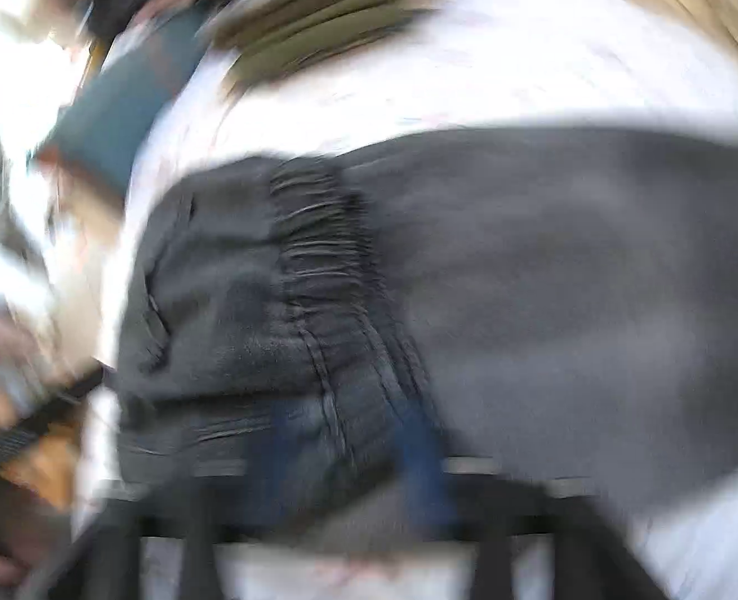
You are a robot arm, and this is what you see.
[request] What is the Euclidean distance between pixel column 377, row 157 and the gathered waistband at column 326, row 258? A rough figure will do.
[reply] 108 mm
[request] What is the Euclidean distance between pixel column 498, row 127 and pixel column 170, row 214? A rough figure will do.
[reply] 290 mm
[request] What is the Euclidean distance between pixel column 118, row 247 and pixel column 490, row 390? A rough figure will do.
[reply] 533 mm
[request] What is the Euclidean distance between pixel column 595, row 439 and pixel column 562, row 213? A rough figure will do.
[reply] 144 mm
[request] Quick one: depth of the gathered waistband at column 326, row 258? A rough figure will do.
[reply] 215 mm
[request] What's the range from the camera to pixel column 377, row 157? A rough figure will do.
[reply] 264 mm
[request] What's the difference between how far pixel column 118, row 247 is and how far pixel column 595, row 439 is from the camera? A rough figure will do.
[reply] 280 mm
